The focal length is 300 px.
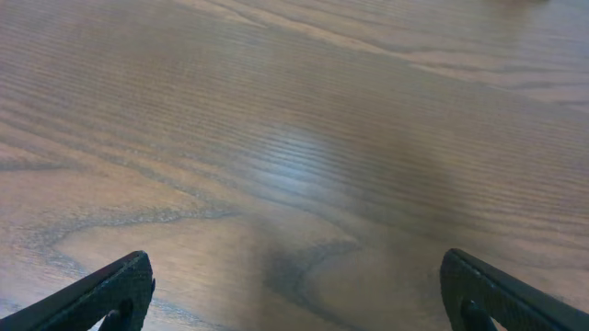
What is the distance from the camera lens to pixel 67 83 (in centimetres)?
22.0

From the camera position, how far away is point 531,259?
0.20 meters

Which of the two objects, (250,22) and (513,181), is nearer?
(513,181)

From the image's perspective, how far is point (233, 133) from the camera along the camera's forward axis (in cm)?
21.7

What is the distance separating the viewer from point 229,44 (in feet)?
0.86

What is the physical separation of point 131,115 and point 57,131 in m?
0.05

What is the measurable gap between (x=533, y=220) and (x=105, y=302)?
0.26m

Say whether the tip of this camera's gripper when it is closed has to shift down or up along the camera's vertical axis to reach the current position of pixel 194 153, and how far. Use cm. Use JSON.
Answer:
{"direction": "up", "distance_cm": 4.2}

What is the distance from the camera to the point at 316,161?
214mm

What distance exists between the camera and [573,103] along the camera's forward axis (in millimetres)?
281

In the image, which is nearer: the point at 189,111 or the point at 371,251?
the point at 371,251

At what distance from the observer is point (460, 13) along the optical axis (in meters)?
0.33

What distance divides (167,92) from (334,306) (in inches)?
7.48

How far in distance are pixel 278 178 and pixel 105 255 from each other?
11.1 cm

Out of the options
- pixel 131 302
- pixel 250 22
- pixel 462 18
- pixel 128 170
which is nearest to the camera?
pixel 131 302

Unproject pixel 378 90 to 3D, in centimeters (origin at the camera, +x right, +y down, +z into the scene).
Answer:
(7.5, -6.3, 25.7)

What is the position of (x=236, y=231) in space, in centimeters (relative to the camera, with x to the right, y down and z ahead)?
(-3.4, 4.1, 18.3)

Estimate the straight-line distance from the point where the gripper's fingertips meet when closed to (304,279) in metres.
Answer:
0.09

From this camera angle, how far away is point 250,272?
17.3 cm

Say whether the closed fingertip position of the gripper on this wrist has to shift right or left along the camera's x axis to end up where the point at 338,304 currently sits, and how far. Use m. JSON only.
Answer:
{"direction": "right", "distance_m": 0.027}

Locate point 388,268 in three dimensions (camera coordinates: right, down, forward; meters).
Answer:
(0.060, 0.064, 0.184)

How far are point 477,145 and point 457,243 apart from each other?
89 mm

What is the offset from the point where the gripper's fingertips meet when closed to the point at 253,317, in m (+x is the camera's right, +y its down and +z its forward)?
(-0.021, 0.049, 0.066)

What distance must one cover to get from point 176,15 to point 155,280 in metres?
0.23

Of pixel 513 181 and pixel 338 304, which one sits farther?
pixel 513 181

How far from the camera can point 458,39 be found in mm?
307

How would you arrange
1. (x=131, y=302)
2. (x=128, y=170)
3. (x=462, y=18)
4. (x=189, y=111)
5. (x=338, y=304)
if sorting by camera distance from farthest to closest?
(x=462, y=18), (x=189, y=111), (x=128, y=170), (x=338, y=304), (x=131, y=302)
